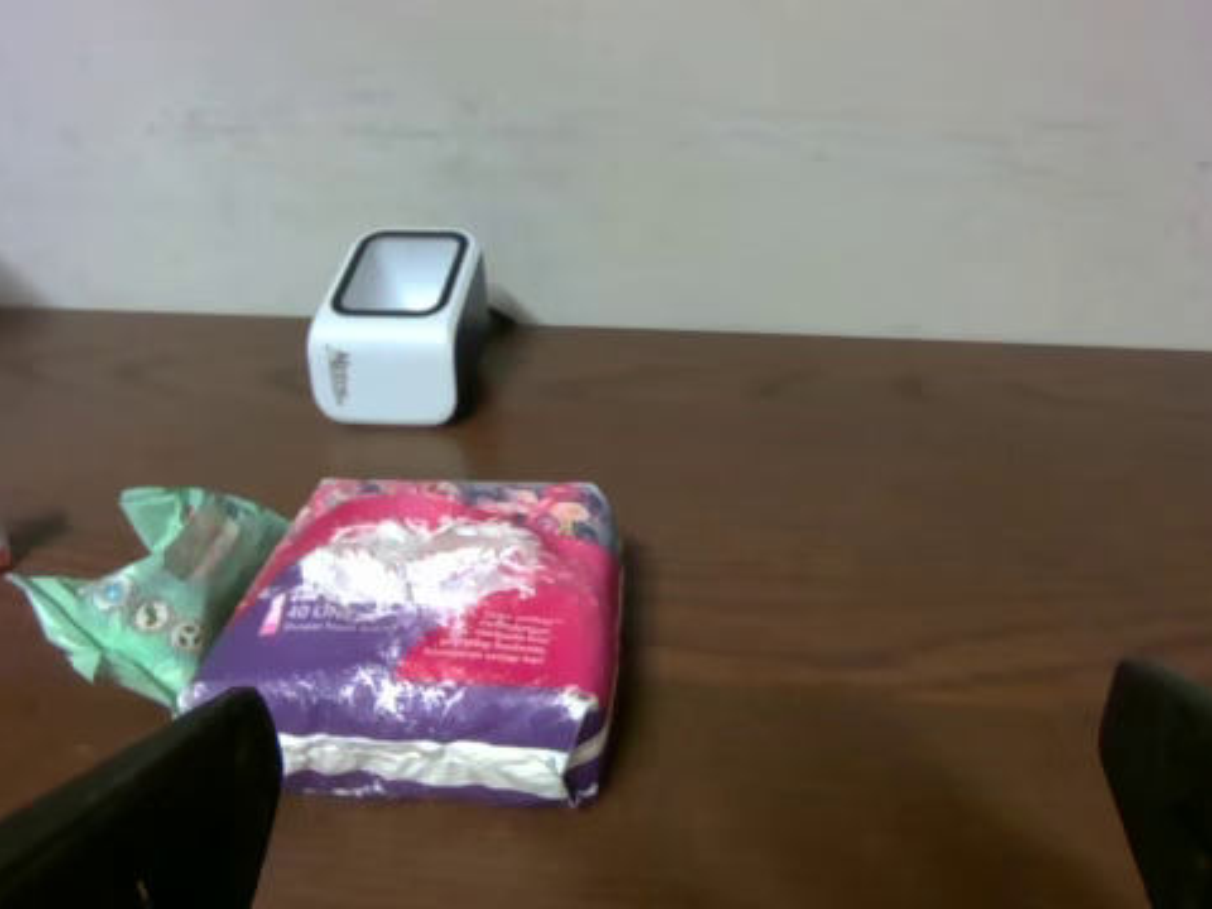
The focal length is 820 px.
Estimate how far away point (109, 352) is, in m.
0.593
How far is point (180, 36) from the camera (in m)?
0.549
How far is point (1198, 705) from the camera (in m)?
0.080
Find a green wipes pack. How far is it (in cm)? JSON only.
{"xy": [132, 622], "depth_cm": 29.0}
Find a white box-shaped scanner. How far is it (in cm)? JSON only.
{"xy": [402, 319], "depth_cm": 47.0}
